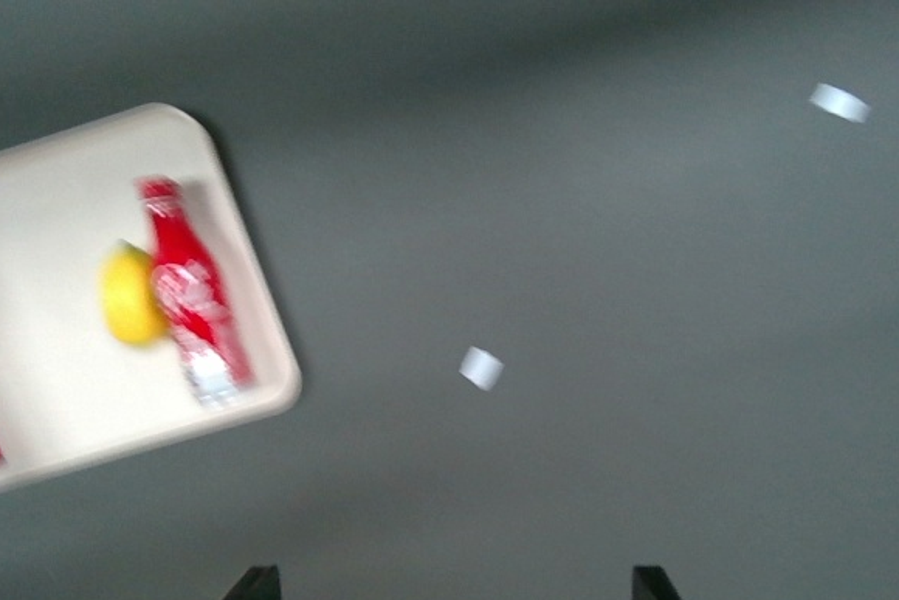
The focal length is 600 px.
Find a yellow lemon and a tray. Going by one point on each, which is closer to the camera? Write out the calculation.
Yellow lemon: at (134, 318), depth ≈ 46.2 cm
Tray: at (75, 399), depth ≈ 51.1 cm
Compare the depths: 46.2 < 51.1
Closer to the camera: yellow lemon
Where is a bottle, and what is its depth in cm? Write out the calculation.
Pixel: (186, 279)
Edges: (151, 177), (226, 402)
Size in pixels = √((226 - 151)² + (402 - 177)²) = 237 px
Real size ≈ 18.8 cm
Distance from the camera = focal length · real size / size in pixels = 600 · 18.8 / 237 = 47.6 cm
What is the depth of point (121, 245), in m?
0.459
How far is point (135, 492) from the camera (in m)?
0.534
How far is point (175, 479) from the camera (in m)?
0.532
